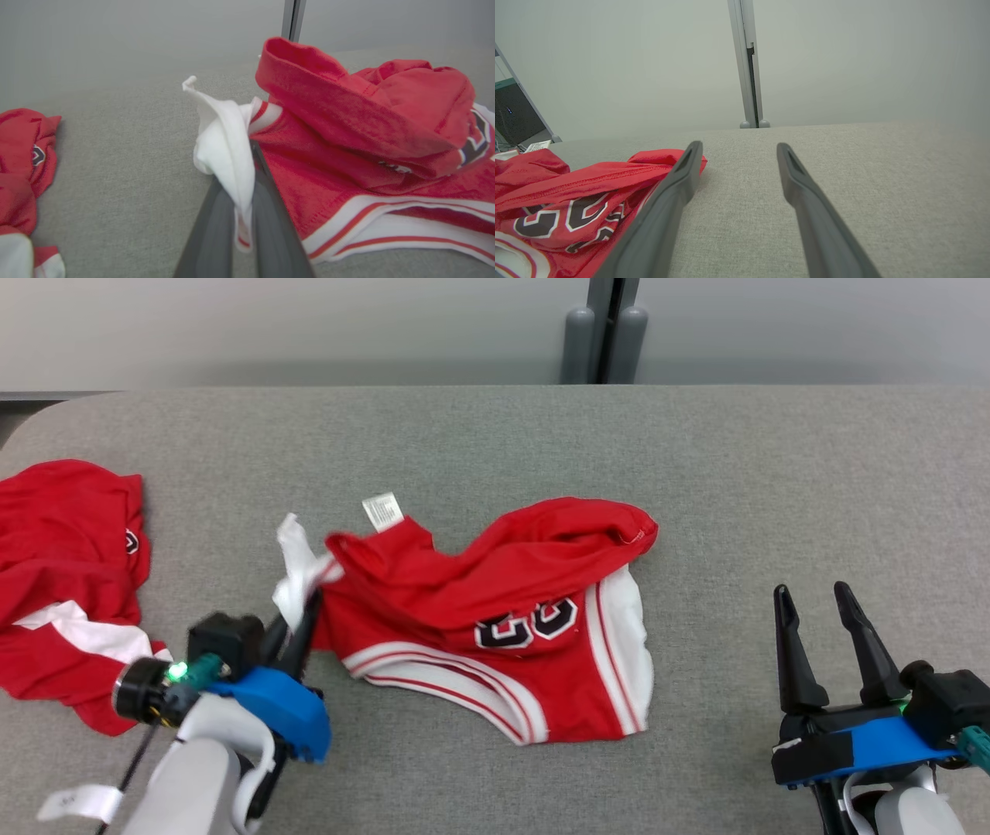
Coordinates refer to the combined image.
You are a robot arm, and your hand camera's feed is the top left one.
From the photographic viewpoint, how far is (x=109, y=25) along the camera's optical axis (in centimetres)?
46.7

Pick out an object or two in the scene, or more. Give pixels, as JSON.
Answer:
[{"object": "red garment", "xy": [368, 127]}]

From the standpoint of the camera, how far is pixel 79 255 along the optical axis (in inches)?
5.43

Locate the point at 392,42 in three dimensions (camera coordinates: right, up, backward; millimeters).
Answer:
(536, 356, -670)

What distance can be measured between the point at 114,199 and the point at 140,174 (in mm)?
29

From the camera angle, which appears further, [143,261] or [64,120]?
[64,120]

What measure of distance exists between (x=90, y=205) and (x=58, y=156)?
0.291 feet

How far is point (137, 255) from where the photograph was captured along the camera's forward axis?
138mm

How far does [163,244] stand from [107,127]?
169 mm

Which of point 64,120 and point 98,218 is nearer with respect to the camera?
point 98,218

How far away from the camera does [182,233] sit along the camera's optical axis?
0.480 ft

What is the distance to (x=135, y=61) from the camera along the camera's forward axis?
0.55m

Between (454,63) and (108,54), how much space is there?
2.627 ft

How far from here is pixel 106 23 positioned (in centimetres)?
46.2

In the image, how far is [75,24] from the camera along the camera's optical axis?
44.7cm

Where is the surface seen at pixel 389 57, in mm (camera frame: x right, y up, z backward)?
(260, 151, -336)

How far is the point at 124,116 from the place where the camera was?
0.24m

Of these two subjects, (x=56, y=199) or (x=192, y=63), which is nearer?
(x=56, y=199)
